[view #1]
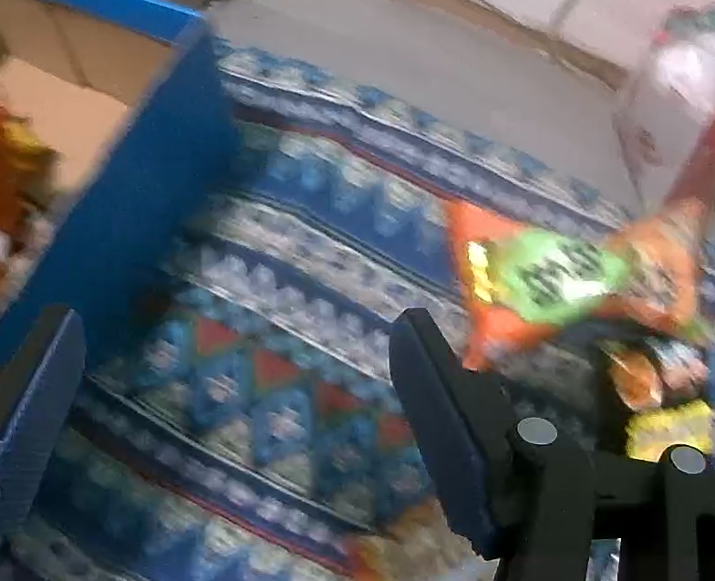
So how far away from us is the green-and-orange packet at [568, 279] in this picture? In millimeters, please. 259
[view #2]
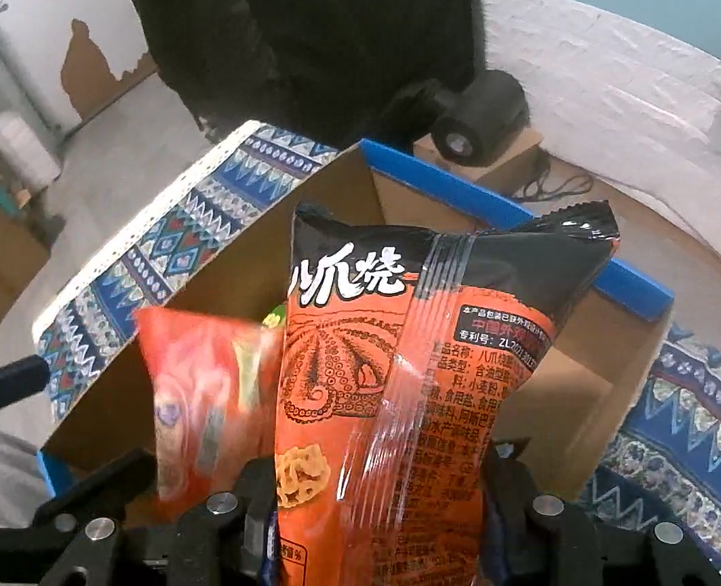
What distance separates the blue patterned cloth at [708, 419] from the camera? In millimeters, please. 205
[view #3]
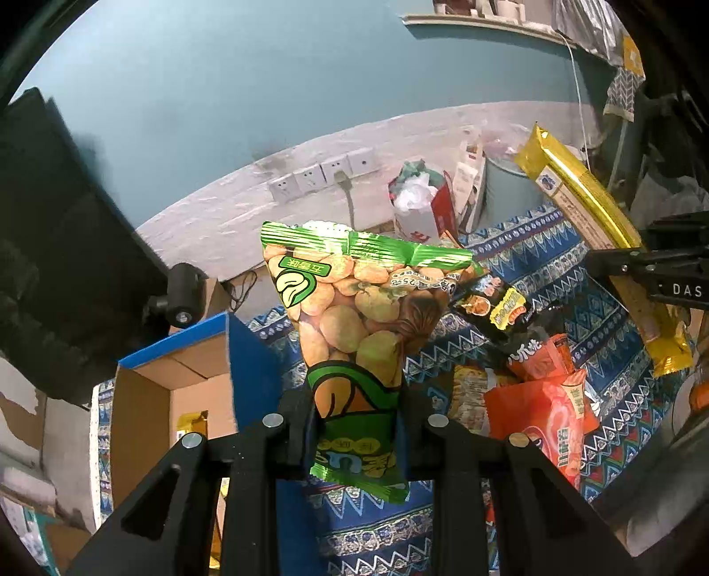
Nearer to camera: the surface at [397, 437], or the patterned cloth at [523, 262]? surface at [397, 437]
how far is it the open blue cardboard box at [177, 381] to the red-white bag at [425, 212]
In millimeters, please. 675
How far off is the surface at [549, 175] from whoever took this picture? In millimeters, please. 145
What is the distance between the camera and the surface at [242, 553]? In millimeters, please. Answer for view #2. 66
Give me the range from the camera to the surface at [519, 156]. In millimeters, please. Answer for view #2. 795
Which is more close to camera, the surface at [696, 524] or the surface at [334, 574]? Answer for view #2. surface at [334, 574]
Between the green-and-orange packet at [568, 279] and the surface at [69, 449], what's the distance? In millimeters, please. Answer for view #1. 258
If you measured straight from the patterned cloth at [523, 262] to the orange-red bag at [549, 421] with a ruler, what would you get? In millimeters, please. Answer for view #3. 260
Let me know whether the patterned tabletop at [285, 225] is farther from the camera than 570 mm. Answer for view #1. nope
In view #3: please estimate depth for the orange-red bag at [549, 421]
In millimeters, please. 166
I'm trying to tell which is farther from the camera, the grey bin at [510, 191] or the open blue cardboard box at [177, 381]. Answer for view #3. grey bin
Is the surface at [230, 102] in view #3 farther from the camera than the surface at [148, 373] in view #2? yep
